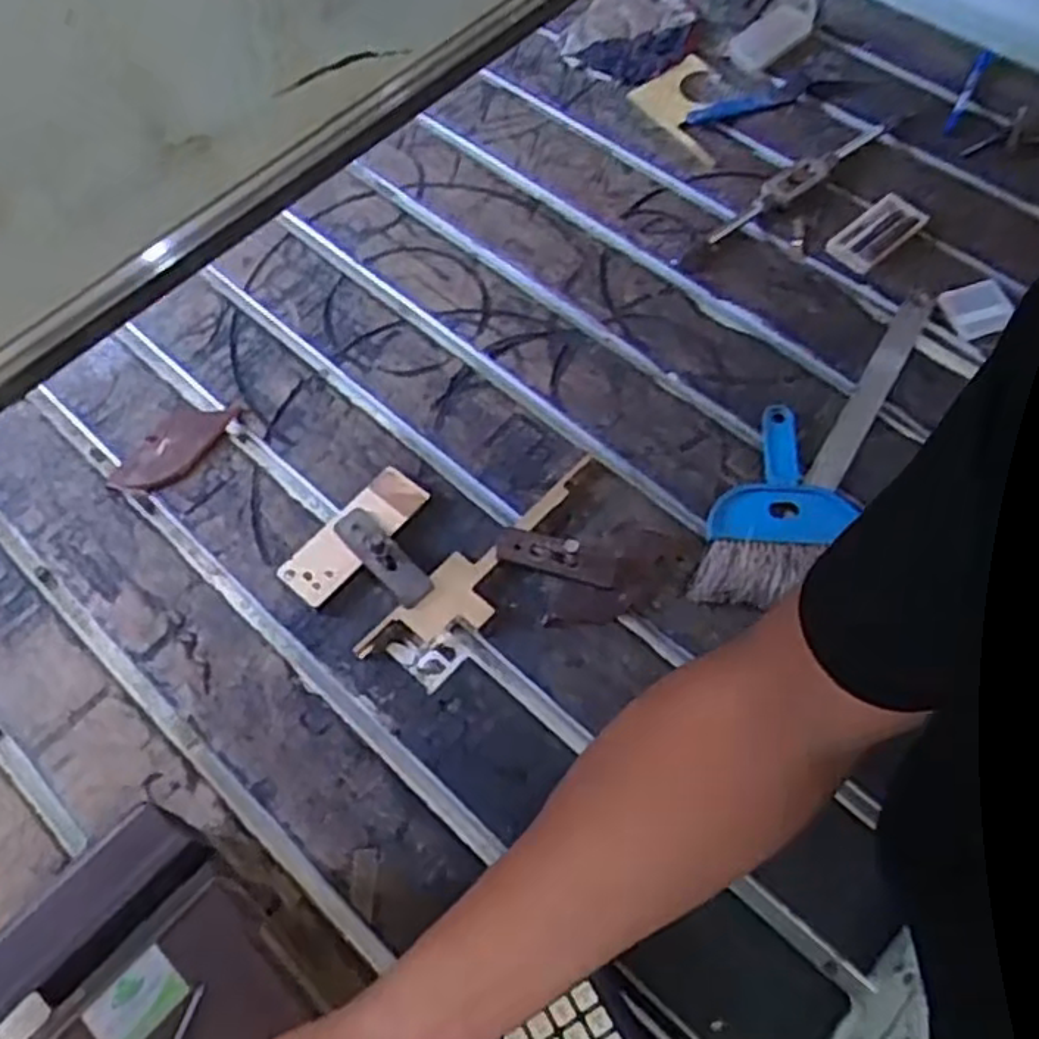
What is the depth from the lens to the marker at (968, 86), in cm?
95.0
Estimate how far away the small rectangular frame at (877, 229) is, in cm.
86.5
